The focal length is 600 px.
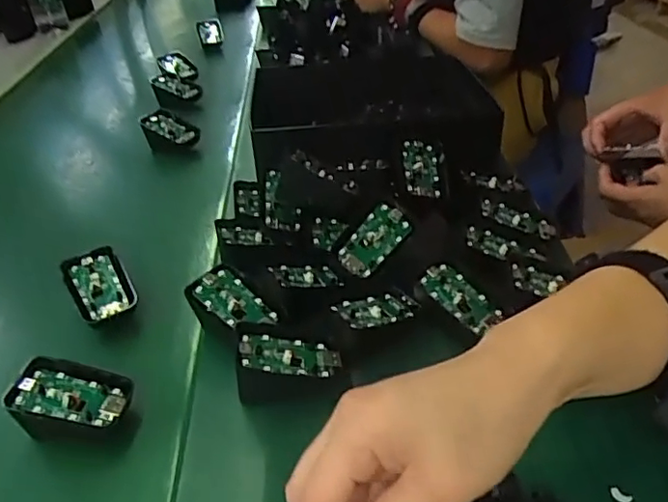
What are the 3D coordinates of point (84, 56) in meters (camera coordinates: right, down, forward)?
(-0.497, -0.388, 1.190)

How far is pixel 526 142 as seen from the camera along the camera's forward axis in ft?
3.57

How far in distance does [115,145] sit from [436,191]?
1.30m

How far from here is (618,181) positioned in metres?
0.74

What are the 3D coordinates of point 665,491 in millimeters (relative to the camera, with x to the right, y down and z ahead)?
(177, 129, 319)

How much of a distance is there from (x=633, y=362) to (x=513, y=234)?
217mm

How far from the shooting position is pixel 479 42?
922mm

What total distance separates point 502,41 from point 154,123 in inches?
21.12

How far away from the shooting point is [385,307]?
0.42 metres

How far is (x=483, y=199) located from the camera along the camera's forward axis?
20.01 inches

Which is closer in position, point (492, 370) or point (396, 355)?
point (492, 370)

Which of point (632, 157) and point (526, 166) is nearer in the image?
point (632, 157)

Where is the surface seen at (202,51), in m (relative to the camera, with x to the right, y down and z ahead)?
(-0.212, -0.320, 0.959)

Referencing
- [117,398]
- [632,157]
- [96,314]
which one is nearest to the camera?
[117,398]

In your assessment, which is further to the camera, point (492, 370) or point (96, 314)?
point (96, 314)

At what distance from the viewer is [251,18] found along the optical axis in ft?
3.72

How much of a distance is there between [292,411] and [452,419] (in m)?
0.15

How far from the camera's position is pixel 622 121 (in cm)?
75.9

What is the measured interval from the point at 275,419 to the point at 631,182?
1.881ft

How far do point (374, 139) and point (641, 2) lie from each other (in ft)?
8.01

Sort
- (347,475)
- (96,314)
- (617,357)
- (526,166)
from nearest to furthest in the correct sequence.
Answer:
(347,475) → (617,357) → (96,314) → (526,166)

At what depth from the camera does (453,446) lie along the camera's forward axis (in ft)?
0.77

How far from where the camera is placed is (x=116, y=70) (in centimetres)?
143.7
